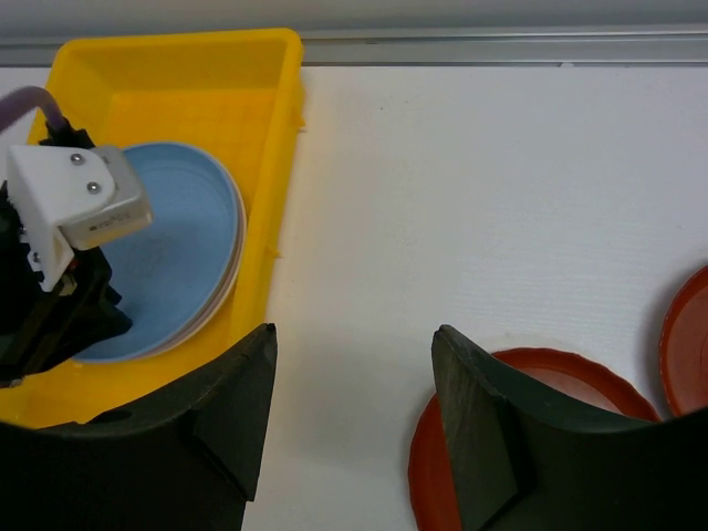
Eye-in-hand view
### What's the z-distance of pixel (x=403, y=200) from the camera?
Around 37.0 centimetres.

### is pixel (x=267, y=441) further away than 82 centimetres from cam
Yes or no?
No.

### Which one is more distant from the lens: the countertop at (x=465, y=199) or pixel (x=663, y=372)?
The countertop at (x=465, y=199).

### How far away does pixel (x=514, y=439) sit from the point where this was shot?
Around 7.3 centimetres.

